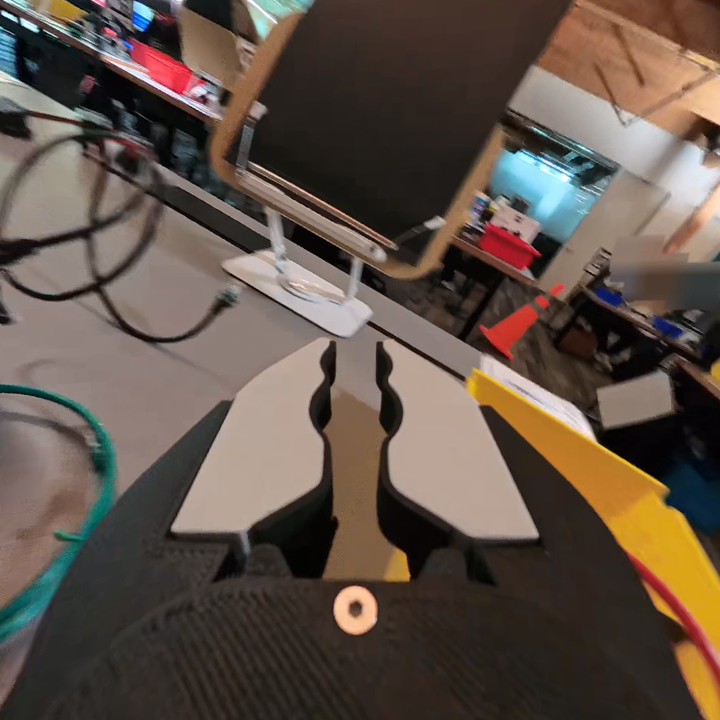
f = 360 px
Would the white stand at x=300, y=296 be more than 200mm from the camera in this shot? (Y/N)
Y
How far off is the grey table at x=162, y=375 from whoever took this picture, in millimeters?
The camera is 325mm from the grey table at x=162, y=375.
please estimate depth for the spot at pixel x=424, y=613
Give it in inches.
Looks like 2.0in.
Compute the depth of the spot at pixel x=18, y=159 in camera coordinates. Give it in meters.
0.539m from the camera.
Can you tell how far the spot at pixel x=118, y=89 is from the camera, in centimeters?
That's 196.7cm.
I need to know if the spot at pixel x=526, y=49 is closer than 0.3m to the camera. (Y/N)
N
